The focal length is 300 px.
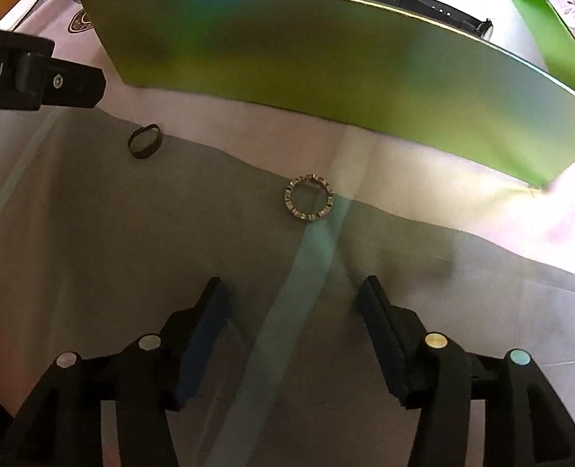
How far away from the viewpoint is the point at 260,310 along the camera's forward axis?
0.400ft

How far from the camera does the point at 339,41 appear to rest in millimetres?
99

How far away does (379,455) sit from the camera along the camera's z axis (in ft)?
0.33

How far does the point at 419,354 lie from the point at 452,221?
0.272 ft

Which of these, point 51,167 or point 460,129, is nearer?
point 460,129

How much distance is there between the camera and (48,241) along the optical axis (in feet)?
0.42

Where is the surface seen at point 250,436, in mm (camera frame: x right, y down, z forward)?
(-16, 86, 105)

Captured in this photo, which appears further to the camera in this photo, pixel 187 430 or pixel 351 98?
pixel 351 98

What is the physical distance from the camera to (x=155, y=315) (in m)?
0.12

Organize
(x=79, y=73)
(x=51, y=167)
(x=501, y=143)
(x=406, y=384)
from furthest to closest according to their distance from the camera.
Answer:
(x=51, y=167) > (x=501, y=143) > (x=79, y=73) > (x=406, y=384)

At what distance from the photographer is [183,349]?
76 mm

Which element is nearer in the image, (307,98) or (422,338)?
(422,338)

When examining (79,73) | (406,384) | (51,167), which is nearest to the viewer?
(406,384)

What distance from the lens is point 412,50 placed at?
0.301ft

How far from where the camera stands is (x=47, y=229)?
0.13 m

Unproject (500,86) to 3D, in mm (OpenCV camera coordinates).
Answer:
(87, -58, 89)

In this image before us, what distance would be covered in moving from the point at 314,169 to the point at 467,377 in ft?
0.36

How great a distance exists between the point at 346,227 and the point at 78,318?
0.14 metres

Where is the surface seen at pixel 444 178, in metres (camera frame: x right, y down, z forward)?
(0.081, -0.027, 0.139)

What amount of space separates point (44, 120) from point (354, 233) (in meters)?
0.22

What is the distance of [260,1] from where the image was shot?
0.09 meters

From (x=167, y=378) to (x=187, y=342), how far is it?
0.044 feet

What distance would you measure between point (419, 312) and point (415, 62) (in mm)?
104
